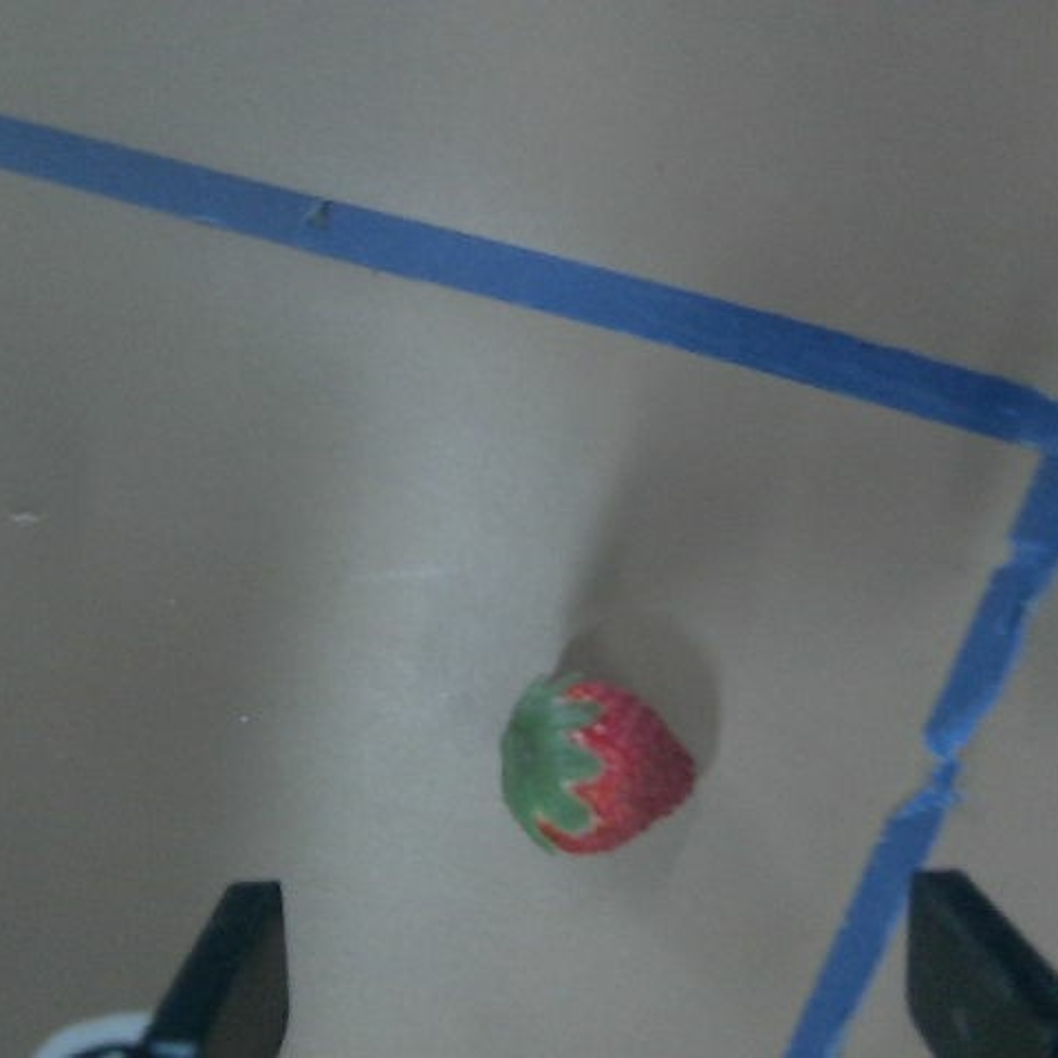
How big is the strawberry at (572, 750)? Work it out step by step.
Actual size ≈ 3.1 cm
Edge pixels: (524, 693), (640, 831)
Apparent size = √((640 - 524)² + (831 - 693)²) = 180 px
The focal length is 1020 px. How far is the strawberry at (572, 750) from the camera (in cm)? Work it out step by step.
Depth = focal length · actual size / apparent size = 1020 · 3.1 / 180 = 17.6 cm
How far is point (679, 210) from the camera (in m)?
0.174
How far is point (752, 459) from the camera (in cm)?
18.1
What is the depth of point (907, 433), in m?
0.175
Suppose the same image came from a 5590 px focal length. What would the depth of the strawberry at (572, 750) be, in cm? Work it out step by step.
Depth = focal length · actual size / apparent size = 5590 · 3.1 / 180 = 96.3 cm
